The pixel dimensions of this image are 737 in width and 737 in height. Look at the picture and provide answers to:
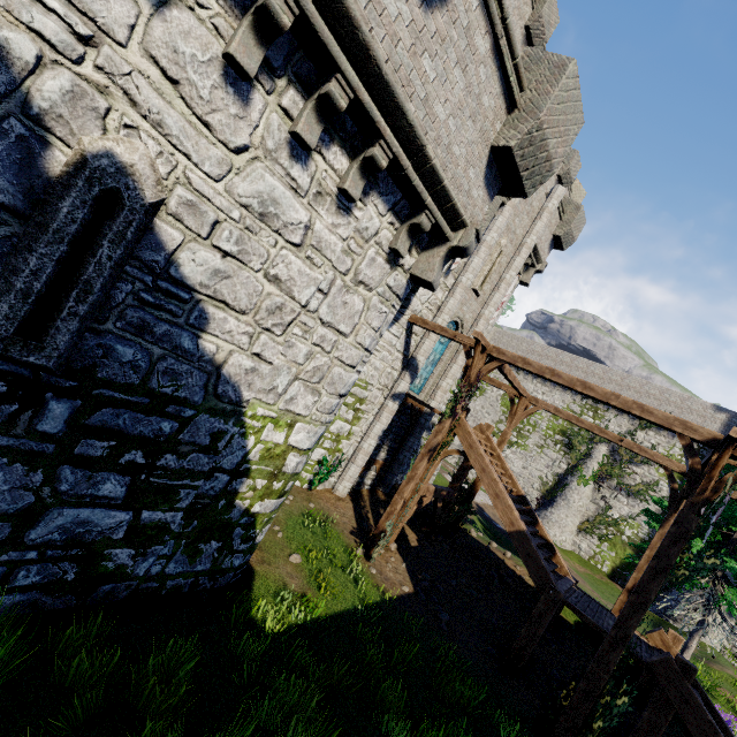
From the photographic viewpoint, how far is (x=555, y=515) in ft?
106

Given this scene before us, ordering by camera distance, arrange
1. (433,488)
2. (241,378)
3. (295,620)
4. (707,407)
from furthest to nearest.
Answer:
(707,407), (433,488), (295,620), (241,378)

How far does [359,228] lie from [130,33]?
3.44 m

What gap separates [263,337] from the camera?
565cm

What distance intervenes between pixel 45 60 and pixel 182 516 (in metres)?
5.75

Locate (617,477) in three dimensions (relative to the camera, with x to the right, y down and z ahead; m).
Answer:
(21.23, 9.27, 31.38)

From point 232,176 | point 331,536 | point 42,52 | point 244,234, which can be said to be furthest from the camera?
point 331,536

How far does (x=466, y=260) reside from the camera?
50.4 feet

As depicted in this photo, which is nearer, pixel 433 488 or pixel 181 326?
pixel 181 326

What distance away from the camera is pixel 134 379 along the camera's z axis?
15.2ft

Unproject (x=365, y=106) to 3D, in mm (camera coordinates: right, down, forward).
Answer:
(-38, -3444, 4844)

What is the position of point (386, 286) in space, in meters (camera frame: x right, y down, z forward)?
(0.34, -1.56, 6.99)

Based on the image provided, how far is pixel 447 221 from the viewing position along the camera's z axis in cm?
687

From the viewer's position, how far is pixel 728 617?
77.3 ft

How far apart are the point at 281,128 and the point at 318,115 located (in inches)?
20.5

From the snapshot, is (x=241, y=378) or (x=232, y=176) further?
(x=241, y=378)

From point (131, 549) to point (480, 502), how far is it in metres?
27.2

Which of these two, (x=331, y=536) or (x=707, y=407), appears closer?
(x=331, y=536)

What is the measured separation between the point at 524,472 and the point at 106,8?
3934cm

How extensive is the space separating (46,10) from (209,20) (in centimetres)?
140

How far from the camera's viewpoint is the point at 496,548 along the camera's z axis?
52.9ft

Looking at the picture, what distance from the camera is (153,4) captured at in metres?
3.47

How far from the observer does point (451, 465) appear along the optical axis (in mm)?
36406
